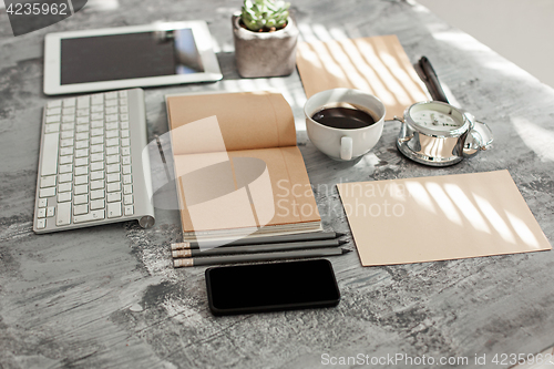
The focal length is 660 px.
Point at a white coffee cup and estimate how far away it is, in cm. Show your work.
Pixel: (345, 136)
Endpoints: (306, 121), (382, 126)
Apparent size = sqrt((382 - 306)**2 + (126 - 121)**2) = 76 px
True size ~ 8.9 cm
Depth = focal length * true size / apparent size = 660 * 8.9 / 76 = 77.3 cm
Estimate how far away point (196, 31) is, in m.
1.036
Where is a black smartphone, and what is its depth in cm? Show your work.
Pixel: (272, 287)
Endpoints: (207, 290), (336, 283)
Apparent size = sqrt((336 - 207)**2 + (290 - 283)**2) = 129 px
True size ~ 12.9 cm
Depth = focal length * true size / apparent size = 660 * 12.9 / 129 = 66.0 cm
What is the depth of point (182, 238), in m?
0.719
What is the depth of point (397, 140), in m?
0.841
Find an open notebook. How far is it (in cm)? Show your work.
Pixel: (238, 166)
Endpoints: (193, 95), (281, 233)
Apparent size = sqrt((281 - 193)**2 + (233 - 95)**2) = 164 px
True size ~ 19.0 cm
Depth = focal length * true size / apparent size = 660 * 19.0 / 164 = 76.5 cm
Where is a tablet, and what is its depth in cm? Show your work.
Pixel: (129, 57)
Endpoints: (44, 63), (213, 52)
Apparent size = sqrt((213 - 44)**2 + (63 - 52)**2) = 169 px
True size ~ 24.7 cm
Depth = focal length * true size / apparent size = 660 * 24.7 / 169 = 96.5 cm
